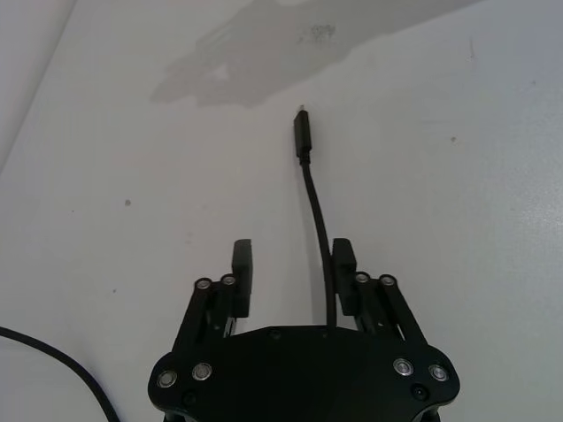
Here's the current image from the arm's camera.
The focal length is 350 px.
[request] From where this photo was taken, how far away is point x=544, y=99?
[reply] It's 18.8cm away.
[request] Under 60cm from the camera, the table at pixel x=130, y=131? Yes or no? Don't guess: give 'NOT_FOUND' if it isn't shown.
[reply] Yes.
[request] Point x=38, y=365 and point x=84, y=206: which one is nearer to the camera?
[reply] Looks like point x=38, y=365.
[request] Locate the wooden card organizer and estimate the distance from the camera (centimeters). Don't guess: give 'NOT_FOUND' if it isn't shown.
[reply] NOT_FOUND
